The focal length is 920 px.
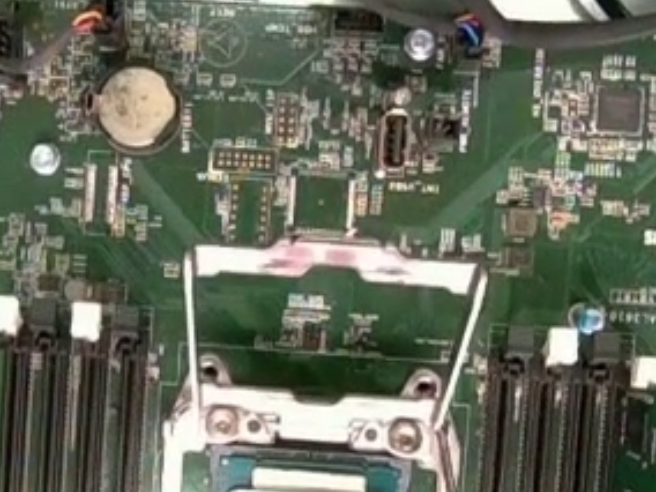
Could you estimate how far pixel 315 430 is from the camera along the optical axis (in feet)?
0.751

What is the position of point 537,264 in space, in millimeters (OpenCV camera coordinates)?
(53, 5, 239)

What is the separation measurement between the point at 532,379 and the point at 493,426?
0.015 metres

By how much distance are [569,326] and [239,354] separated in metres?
0.085

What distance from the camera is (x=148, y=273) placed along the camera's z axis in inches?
9.24

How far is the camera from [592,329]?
229mm

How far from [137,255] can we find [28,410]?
0.160 ft

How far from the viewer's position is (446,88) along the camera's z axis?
239 mm

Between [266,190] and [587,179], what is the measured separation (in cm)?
8.2

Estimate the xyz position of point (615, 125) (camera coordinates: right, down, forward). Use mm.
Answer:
(73, -30, 240)

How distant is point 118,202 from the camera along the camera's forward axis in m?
0.235

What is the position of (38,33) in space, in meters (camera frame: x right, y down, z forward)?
(-0.076, -0.055, 0.235)

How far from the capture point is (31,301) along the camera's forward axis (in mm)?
233

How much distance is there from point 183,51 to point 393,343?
0.304 feet

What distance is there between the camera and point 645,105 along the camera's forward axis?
0.791 feet

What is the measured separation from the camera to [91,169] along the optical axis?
0.770 ft

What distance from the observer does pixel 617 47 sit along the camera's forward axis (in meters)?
0.241

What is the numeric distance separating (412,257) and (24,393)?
10.5 centimetres
